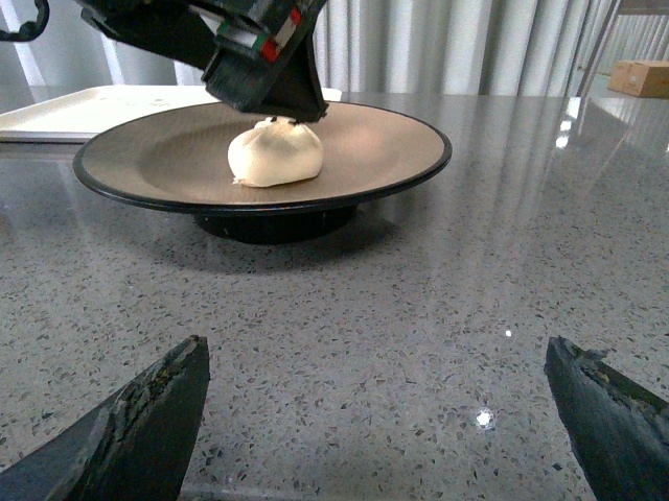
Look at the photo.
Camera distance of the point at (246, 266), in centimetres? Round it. Close to 22 centimetres.
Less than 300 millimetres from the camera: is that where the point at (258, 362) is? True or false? true
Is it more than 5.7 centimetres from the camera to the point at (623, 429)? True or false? true
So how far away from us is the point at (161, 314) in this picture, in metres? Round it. It's roughly 0.19 metres from the lens.
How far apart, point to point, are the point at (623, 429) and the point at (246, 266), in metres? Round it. Around 0.18 metres, point to point.
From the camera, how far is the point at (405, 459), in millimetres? 128 millimetres from the camera.
